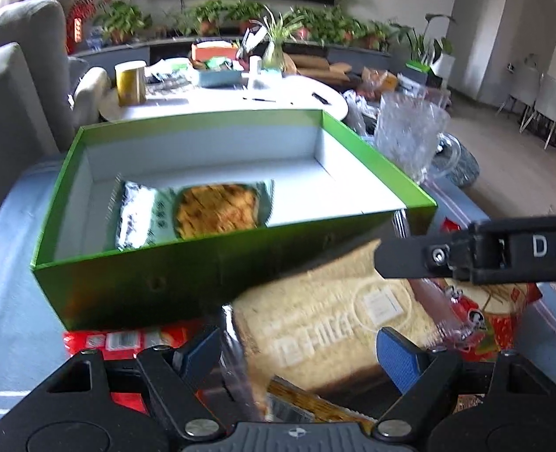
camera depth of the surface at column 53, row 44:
384 millimetres
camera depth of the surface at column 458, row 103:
3358 millimetres
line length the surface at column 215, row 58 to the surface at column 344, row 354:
1141 millimetres
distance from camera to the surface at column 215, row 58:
1045 millimetres
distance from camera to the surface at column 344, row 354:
152 millimetres
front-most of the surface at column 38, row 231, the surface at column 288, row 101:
the surface at column 38, row 231
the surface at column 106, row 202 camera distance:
296 millimetres
